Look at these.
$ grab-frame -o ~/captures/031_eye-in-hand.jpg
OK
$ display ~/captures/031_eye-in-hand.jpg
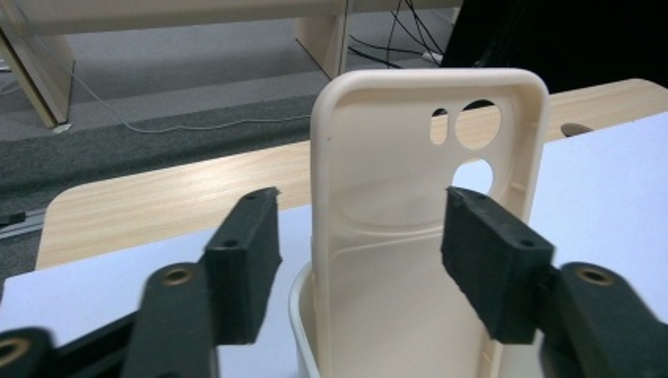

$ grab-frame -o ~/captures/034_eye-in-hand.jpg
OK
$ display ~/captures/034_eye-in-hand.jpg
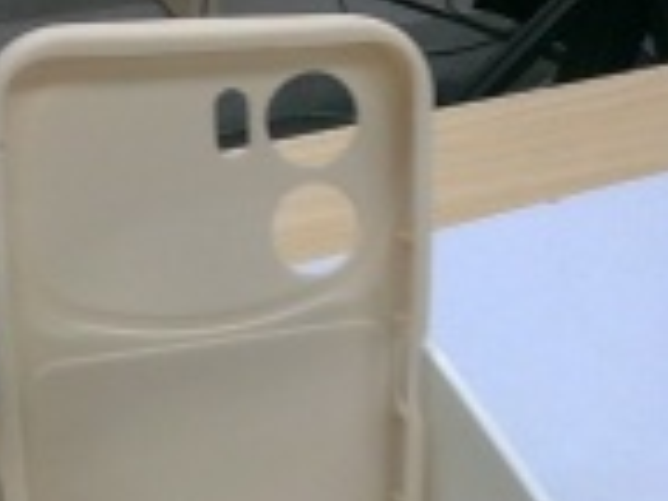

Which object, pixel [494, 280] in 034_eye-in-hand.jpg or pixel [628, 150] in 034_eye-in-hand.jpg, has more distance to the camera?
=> That's pixel [628, 150] in 034_eye-in-hand.jpg.
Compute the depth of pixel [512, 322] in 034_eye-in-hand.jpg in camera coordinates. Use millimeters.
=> Close to 325 mm.
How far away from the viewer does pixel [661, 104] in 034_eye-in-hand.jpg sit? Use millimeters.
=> Roughly 424 mm.
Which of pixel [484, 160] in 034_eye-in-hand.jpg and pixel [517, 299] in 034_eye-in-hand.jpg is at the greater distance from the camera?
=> Pixel [484, 160] in 034_eye-in-hand.jpg is farther.
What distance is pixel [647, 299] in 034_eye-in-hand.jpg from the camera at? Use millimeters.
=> Its depth is about 321 mm.
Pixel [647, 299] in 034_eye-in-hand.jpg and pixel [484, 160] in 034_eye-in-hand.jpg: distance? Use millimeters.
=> About 116 mm, straight-line.
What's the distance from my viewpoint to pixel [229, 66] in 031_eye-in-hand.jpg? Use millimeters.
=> 1260 mm, roughly.
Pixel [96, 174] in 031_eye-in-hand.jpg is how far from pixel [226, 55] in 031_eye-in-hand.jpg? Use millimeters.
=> I get 595 mm.
